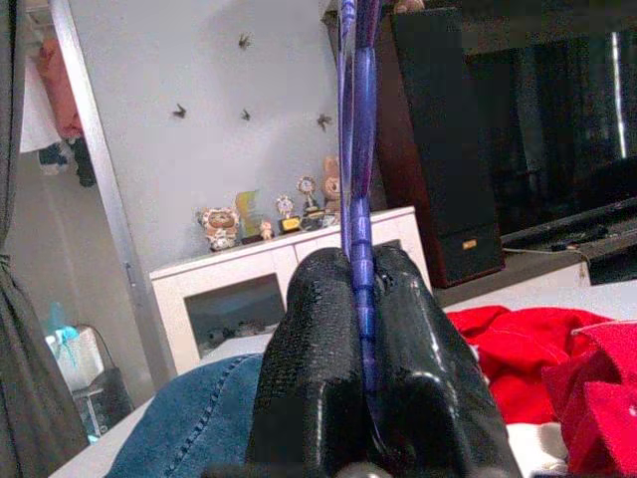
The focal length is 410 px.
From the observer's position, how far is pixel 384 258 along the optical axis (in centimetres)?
8.5

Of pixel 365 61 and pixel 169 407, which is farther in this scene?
pixel 169 407

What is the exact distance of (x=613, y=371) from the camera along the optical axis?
0.191 m

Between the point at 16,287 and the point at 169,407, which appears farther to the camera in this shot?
the point at 16,287

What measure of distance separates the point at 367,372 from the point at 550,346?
0.343 m

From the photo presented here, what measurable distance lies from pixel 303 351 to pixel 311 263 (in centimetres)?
2.5

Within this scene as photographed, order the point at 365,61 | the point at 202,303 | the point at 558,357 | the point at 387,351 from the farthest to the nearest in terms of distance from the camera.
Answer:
the point at 202,303 → the point at 558,357 → the point at 365,61 → the point at 387,351

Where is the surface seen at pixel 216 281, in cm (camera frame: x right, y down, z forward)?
(-25.8, 10.4, 98.9)

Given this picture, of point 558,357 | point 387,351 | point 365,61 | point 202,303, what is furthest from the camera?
point 202,303

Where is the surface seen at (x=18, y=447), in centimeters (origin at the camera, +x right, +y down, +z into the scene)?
(-80.4, 55.4, 106.6)

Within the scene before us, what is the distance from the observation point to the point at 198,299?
3.243ft

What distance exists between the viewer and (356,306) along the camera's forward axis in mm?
74

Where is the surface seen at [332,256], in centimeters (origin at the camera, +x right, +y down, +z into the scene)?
(0.2, 0.4, 8.5)

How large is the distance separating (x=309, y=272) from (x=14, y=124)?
4.304 ft

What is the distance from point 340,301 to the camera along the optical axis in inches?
2.80

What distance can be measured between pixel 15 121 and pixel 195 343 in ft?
2.510

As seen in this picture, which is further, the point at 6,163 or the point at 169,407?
the point at 6,163

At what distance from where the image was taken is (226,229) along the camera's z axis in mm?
1282

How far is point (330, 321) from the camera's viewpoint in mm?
66

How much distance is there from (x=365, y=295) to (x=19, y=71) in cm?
136.3

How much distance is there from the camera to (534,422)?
0.896 ft

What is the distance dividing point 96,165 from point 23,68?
31.0cm

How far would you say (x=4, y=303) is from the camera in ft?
3.392
